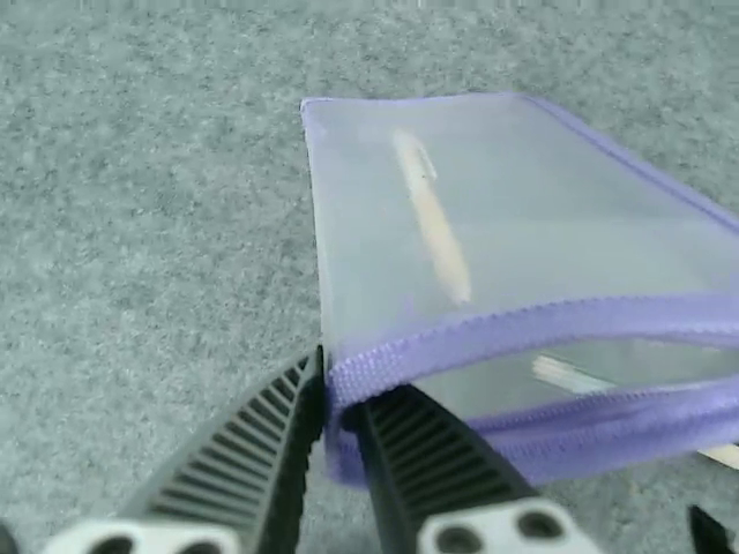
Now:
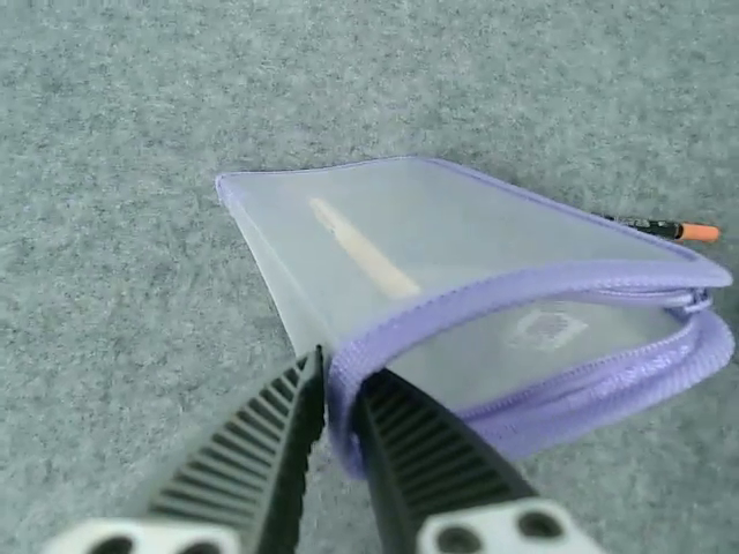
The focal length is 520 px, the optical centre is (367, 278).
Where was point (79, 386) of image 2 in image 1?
[242, 274]
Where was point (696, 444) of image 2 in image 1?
out of view
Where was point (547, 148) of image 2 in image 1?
out of view
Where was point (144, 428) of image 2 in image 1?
[289, 333]
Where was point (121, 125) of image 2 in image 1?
[344, 29]
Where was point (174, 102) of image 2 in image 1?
[401, 20]
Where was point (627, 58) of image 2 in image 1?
out of view
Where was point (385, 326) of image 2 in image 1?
moved
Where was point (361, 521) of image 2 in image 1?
hidden
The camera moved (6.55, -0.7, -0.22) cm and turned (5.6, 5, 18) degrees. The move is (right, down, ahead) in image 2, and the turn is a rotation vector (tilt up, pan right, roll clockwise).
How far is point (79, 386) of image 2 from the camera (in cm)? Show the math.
Match in image 1: (242, 274)
Lens distortion: small
Corrected for the turn = (242, 274) rotated by (-5.6, -5, -18) degrees = (206, 372)
Disparity in x = 206 - 79 = 127 px
Pixels from centre = 206 - 367 = -161 px
Depth = (focal length · move right - pixels from centre · move ahead) / disparity = (520 · 6.55 - (-161) · (-0.22)) / 127 = (3406 - 35.42) / 127 = 3370.58 / 127 = 26.5 cm
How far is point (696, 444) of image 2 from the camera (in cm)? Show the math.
Match in image 1: out of view, so can't triangulate
Depth by eye ≈ 31.1 cm
